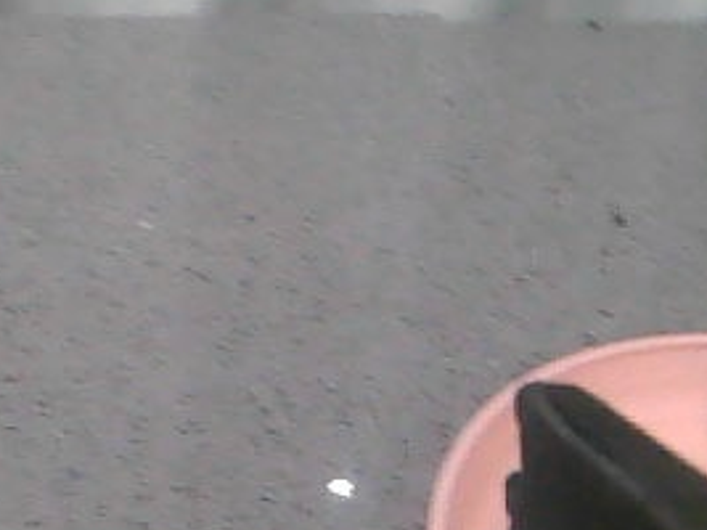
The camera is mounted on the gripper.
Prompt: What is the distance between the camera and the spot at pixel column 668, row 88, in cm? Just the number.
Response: 63.0

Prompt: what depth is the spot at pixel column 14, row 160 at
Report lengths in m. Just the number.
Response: 0.520

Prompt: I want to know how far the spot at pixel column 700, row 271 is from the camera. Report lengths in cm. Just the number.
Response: 49.8

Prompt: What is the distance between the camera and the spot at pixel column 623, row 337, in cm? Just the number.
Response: 45.6

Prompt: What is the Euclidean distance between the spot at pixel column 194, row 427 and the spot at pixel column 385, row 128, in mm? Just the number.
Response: 219

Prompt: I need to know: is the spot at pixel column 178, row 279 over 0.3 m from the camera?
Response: yes

